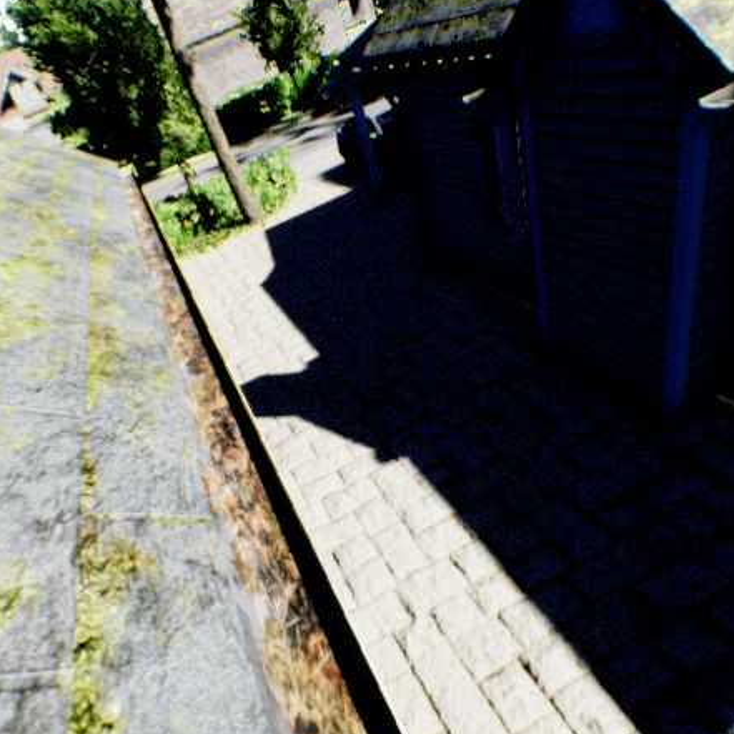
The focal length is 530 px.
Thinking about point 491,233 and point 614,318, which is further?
point 491,233

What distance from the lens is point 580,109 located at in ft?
16.9

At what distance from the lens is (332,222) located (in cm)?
1468

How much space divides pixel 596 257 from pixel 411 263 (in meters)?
5.48

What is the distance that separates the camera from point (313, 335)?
31.7 ft

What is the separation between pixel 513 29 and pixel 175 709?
5894mm

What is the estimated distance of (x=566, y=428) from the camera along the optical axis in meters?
6.01

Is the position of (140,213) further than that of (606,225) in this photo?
Yes

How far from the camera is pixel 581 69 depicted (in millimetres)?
4974

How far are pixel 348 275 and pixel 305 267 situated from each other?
159cm

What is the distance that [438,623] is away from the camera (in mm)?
4462

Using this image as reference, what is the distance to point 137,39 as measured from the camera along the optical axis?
17.4 metres

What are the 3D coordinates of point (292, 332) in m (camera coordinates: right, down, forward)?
(-1.41, -0.60, 10.03)

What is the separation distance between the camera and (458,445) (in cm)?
627

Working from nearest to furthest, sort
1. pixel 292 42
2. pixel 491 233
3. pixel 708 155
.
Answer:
pixel 708 155
pixel 491 233
pixel 292 42

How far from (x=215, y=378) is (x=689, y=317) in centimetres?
456

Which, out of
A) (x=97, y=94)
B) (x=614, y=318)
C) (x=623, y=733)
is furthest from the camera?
(x=97, y=94)

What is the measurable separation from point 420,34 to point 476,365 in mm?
4575

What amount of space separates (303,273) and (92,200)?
7.51 metres

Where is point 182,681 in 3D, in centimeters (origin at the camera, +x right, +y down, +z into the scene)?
(-31, 53, 82)

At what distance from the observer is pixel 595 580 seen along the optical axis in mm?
4433

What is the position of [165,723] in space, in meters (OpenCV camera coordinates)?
(-0.31, 0.55, 0.75)

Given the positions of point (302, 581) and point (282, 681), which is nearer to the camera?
point (282, 681)
